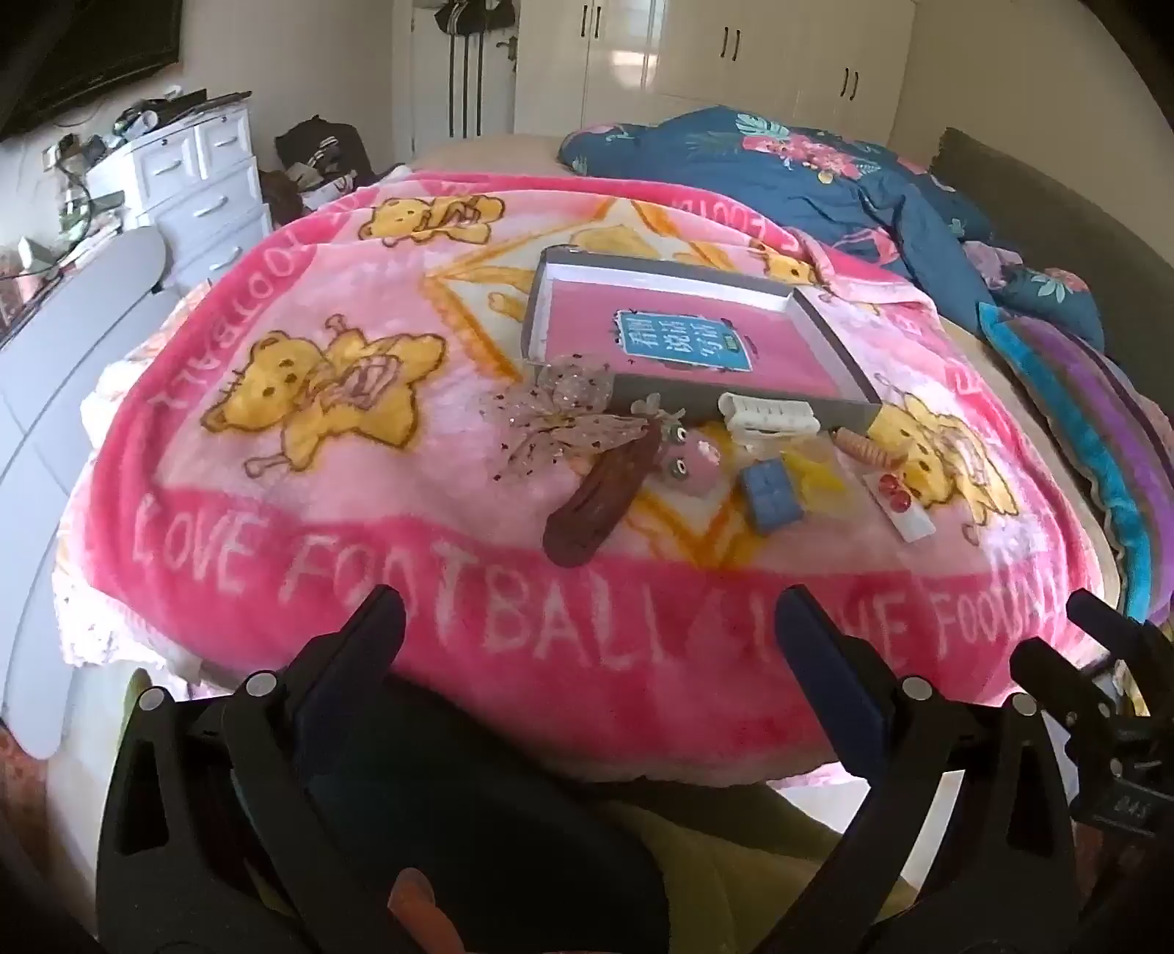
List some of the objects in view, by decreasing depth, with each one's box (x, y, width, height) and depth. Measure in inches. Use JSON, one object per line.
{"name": "blue floral quilt", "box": [559, 106, 434, 228], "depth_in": 23.6}
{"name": "gray shallow box", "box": [522, 246, 358, 188], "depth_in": 12.9}
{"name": "yellow plastic toy", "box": [781, 445, 69, 70], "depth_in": 10.7}
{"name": "pink toy with eyes", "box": [658, 421, 64, 76], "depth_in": 10.7}
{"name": "blue block", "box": [739, 459, 64, 77], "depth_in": 10.5}
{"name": "brown eggplant toy", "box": [543, 422, 119, 146], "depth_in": 9.9}

